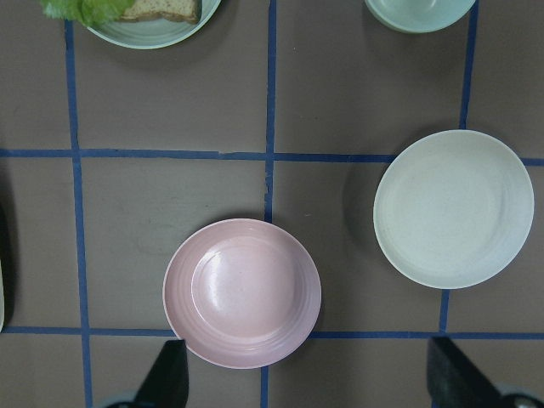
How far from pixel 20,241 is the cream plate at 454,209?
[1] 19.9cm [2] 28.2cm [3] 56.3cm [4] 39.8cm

[3]

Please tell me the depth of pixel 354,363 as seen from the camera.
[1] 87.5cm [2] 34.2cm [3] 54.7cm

[3]

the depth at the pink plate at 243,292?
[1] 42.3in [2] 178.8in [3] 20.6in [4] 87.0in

[3]

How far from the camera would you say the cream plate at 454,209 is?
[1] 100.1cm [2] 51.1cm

[2]

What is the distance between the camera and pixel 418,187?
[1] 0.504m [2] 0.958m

[1]

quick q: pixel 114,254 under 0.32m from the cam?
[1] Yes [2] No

[2]

